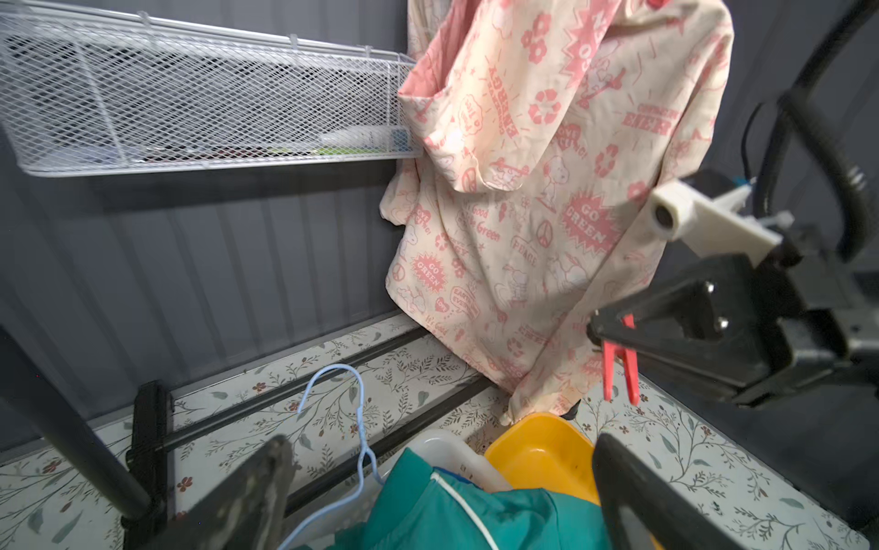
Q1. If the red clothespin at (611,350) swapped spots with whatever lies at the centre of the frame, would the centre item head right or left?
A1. Right

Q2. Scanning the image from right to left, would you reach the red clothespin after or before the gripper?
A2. Before

